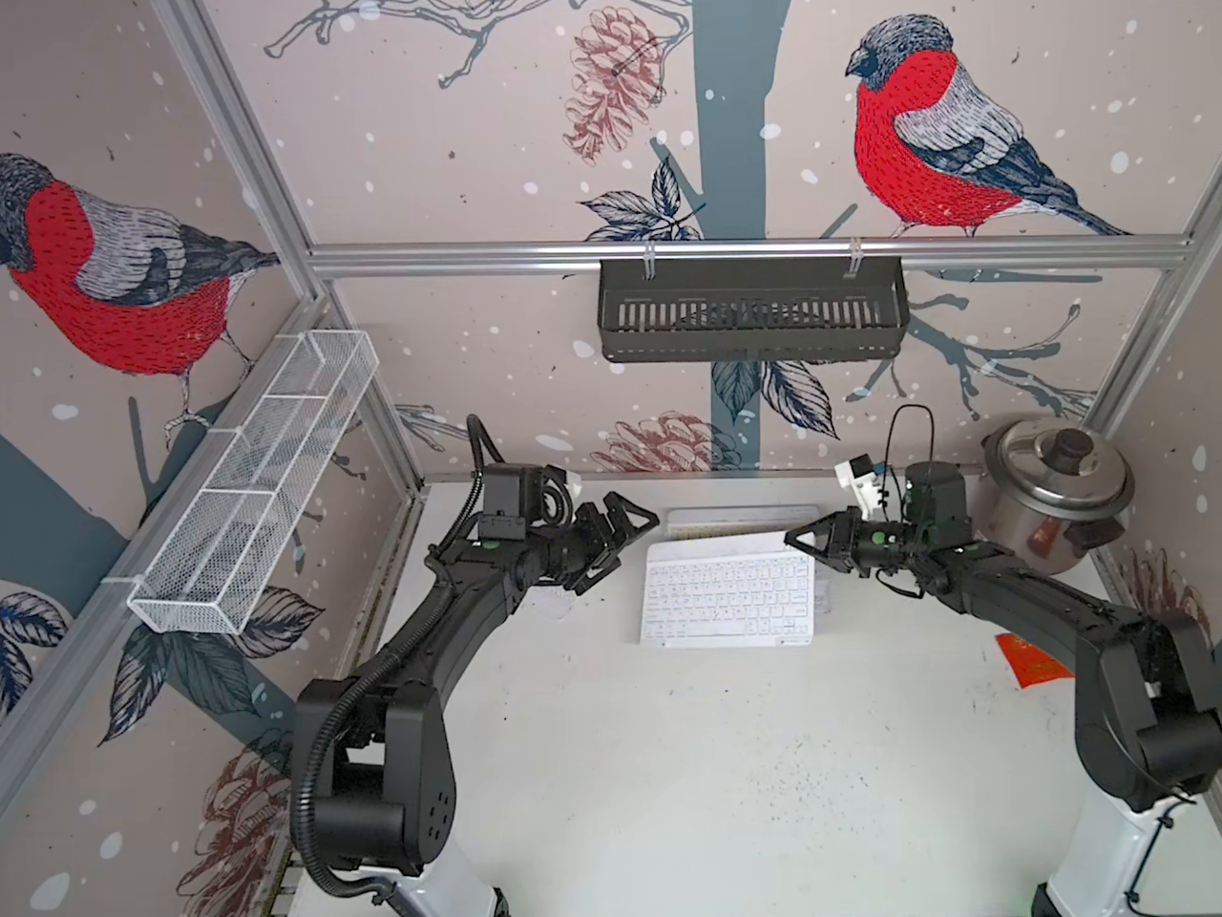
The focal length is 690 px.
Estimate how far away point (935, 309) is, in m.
1.038
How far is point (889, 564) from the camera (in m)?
0.821
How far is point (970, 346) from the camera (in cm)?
109.1
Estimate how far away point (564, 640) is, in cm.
104.0
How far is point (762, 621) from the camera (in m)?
0.886
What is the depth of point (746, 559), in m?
0.908
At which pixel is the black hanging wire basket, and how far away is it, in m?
(783, 307), 1.078 m
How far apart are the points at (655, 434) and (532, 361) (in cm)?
24.3
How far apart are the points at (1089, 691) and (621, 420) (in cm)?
86.1
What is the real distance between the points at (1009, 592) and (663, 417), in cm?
70.0
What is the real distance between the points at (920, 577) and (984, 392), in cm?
54.0
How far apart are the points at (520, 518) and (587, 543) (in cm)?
9.8
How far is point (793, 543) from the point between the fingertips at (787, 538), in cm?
1.8
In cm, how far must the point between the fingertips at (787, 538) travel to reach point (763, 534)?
3.1
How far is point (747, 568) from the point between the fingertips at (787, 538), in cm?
6.7
